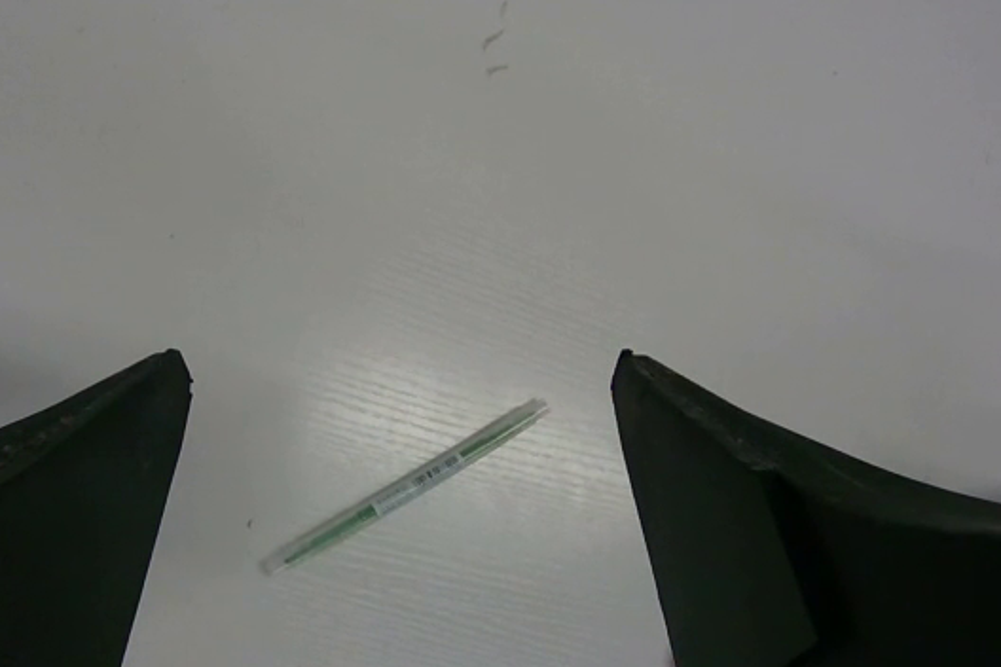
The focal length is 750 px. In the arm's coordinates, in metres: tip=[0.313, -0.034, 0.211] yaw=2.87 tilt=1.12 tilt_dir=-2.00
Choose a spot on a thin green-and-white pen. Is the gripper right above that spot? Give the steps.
Thin green-and-white pen: pixel (503, 429)
Where the gripper would land: (275, 415)
Gap right in the image ≈ 0.112 m
Gap up in the image ≈ -0.006 m
Image right, in the arm's axes = (cos(yaw), sin(yaw)) = (cos(2.87), sin(2.87)) = (-0.963, 0.268)
Image up, in the arm's axes = (-sin(yaw), cos(yaw)) = (-0.268, -0.963)
Move = gap right * image right + gap up * image up = 0.112 * (-0.963, 0.268) + (-0.006) * (-0.268, -0.963) = (-0.106, 0.036) m
Target = tip + move = (0.313, -0.034) + (-0.106, 0.036) = (0.207, 0.002) m
Distance to move = sqrt((-0.106)^2 + 0.036^2) = 0.112 m
Lined up (within 0.02 m)? 0.112 >= 0.02, so no
